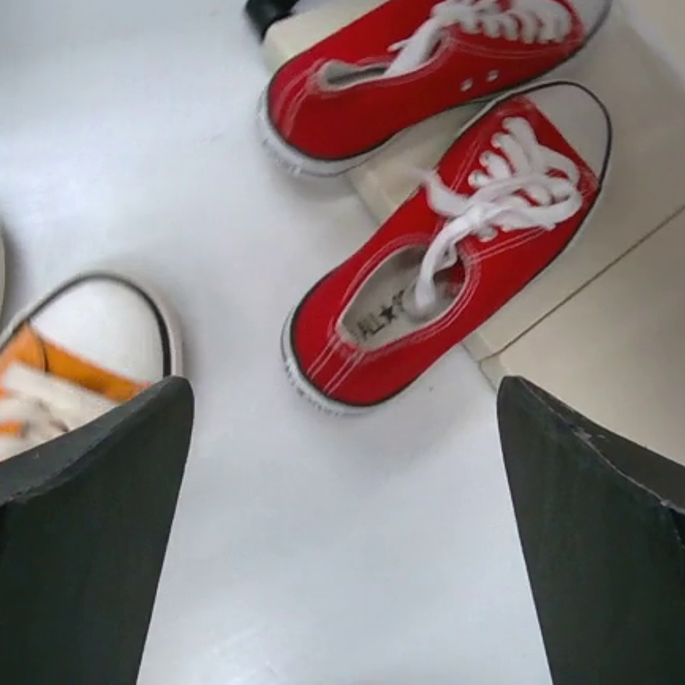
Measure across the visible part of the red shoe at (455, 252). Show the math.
Actual size: about 6.9 cm
Endpoints: (404, 203), (506, 300)
Size in the image = sqrt((506 - 404)^2 + (300 - 203)^2) = 141 px
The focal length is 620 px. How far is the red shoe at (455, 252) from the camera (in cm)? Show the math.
Distance = focal length * actual size / size in the image = 620 * 6.9 / 141 = 30.3 cm
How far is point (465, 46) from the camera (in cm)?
32.3
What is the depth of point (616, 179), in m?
0.402
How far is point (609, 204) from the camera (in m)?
0.396
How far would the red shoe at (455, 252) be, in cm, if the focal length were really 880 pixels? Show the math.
Distance = focal length * actual size / size in the image = 880 * 6.9 / 141 = 43.1 cm
